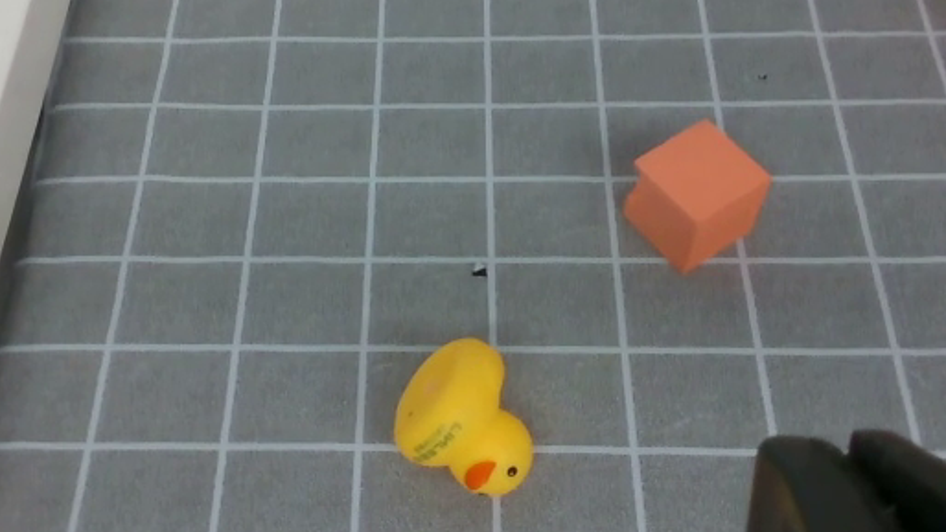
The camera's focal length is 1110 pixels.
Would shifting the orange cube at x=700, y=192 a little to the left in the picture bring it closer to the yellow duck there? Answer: yes
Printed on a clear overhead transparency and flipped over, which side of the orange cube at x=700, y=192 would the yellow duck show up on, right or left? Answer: right
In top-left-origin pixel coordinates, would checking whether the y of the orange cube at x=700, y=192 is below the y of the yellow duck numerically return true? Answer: yes
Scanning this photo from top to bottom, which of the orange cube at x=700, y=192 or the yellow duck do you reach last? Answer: the yellow duck
